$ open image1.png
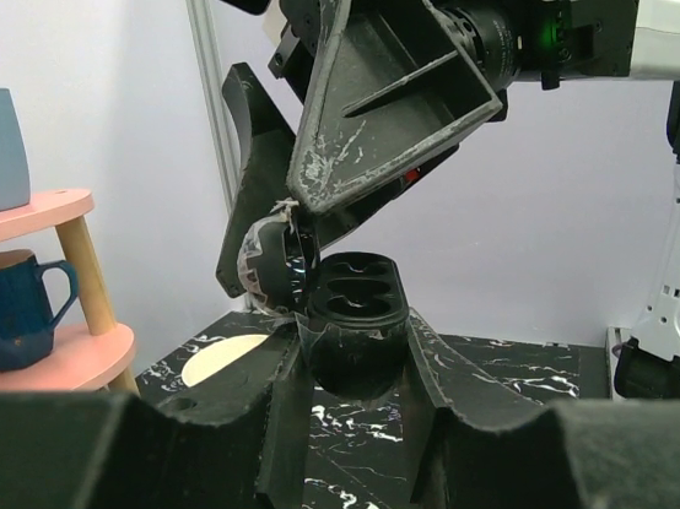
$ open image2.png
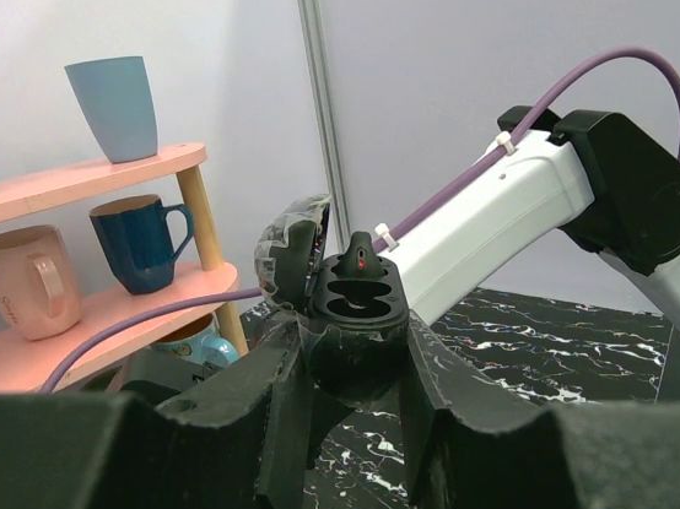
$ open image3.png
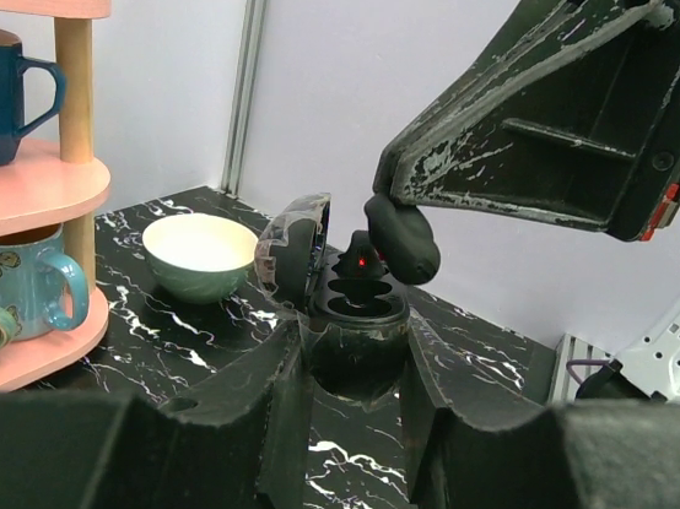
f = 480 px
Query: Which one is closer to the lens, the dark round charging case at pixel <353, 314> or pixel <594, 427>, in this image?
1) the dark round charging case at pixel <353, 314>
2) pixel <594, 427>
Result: 2
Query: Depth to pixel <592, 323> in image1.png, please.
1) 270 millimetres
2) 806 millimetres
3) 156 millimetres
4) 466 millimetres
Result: 2
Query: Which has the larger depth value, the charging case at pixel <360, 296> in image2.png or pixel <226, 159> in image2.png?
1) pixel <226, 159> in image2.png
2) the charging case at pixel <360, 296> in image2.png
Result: 1
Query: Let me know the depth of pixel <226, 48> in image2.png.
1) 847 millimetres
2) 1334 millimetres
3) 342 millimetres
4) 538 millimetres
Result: 1
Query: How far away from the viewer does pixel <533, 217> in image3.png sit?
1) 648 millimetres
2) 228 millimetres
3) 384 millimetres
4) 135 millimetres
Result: 4
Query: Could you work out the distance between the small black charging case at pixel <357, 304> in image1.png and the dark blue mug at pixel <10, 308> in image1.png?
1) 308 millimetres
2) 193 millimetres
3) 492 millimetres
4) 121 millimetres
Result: 3
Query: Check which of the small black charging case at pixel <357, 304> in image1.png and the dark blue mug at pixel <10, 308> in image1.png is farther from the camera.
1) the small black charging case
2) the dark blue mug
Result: 2
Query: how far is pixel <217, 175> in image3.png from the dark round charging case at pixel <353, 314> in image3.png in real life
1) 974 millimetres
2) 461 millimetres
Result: 1
